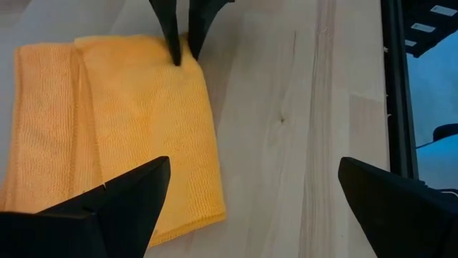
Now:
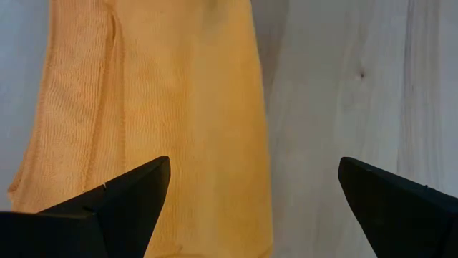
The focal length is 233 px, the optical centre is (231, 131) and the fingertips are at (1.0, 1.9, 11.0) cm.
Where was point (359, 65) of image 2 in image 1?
[280, 112]
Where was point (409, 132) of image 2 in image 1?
[312, 163]
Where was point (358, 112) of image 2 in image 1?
[279, 148]
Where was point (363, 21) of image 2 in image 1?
[283, 80]
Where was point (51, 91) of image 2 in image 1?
[24, 131]
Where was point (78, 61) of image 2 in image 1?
[46, 105]
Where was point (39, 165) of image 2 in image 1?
[20, 195]
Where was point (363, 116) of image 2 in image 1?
[282, 151]
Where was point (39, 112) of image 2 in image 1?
[15, 150]
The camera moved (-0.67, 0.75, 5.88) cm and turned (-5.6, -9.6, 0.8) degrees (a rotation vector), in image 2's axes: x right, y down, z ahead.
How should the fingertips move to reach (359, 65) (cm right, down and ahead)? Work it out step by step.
In image 1: (280, 112)
Lens distortion: small
With the camera's turn undone = (280, 112) rotated by (5.6, 9.6, -0.8) degrees = (323, 86)
Parallax in x = 323 - 359 = -36 px
Pixels from centre = 323 - 231 = 92 px
Depth = (focal length * move right - pixels from centre * move ahead) / parallax = (233 * (-0.67) - 92 * 5.88) / (-36) = (-156.11 - 540.96) / (-36) = -697.07 / (-36) = 19.4 cm
Right of the camera = (x - centre x) * depth / focal length = (359 - 231) * 19.4 / 233 = 10.7 cm
Down from the camera = (y - centre y) * depth / focal length = (65 - 131) * 19.4 / 233 = -5.5 cm
From the fingertips = (right, down, depth) - fingertips = (10.7, -5.5, 19.4) - (1.0, 1.9, 11.0) = (9.7, -7.4, 8.4) cm
Would closing now pinch that exact spot? no
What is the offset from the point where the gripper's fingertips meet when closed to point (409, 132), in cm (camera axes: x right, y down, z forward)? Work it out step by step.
In image 1: (312, 163)
Lens distortion: small
With the camera's turn undone = (312, 163) rotated by (5.6, 9.6, -0.8) degrees = (358, 140)
Parallax in x = 358 - 409 = -51 px
Pixels from centre = 358 - 231 = 127 px
Depth = (focal length * move right - pixels from centre * move ahead) / parallax = (233 * (-0.67) - 127 * 5.88) / (-51) = (-156.11 - 746.76) / (-51) = -902.87 / (-51) = 17.7 cm
Right of the camera: about 13.8 cm
Down from the camera: about 0.1 cm
From the fingertips = (right, down, depth) - fingertips = (13.8, 0.1, 17.7) - (1.0, 1.9, 11.0) = (12.8, -1.8, 6.7) cm
Would closing now pinch that exact spot? no
